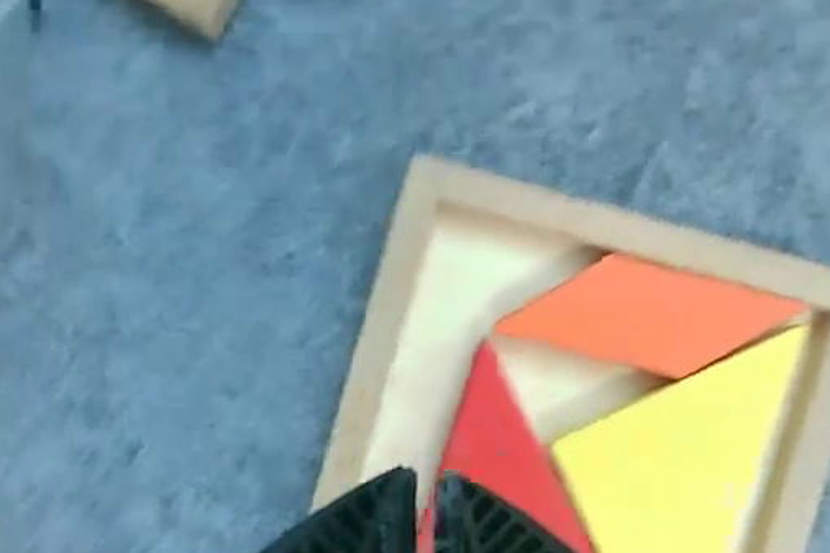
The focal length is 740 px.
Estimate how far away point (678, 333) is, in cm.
19.3
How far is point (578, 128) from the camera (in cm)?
19.9
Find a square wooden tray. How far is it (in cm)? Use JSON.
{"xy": [625, 222], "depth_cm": 19.5}
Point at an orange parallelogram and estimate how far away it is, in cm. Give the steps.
Location: (650, 309)
Edge pixels: (638, 370), (665, 267)
Span in the image = √((665 - 638)² + (370 - 267)²) = 106 px
Real span ≈ 2.7 cm
Depth = focal length × real span / span in the image = 740 × 2.7 / 106 = 18.8 cm
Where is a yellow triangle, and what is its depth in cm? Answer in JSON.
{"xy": [691, 483], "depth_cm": 19.3}
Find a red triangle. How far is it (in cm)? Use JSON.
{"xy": [502, 452], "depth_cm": 19.5}
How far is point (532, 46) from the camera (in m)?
0.200
